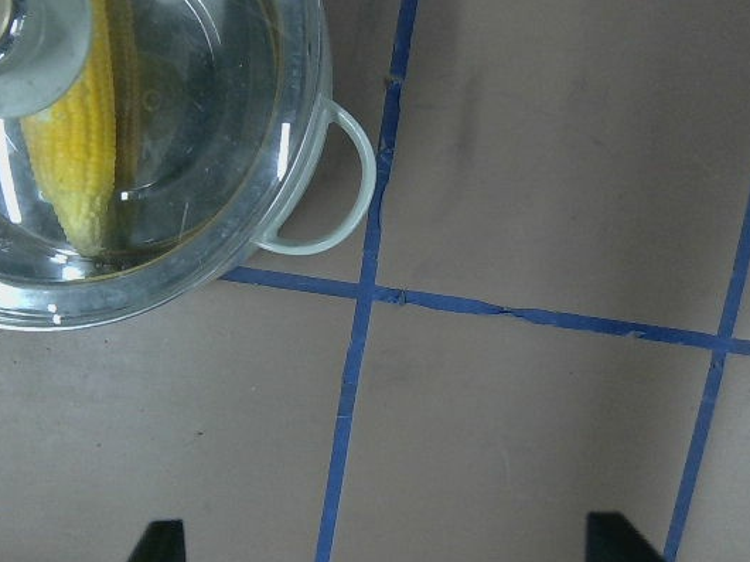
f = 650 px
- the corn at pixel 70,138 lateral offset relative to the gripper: 5.5in left
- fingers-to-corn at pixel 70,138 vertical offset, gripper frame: 4.7in up
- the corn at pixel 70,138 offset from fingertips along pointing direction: 6.6in
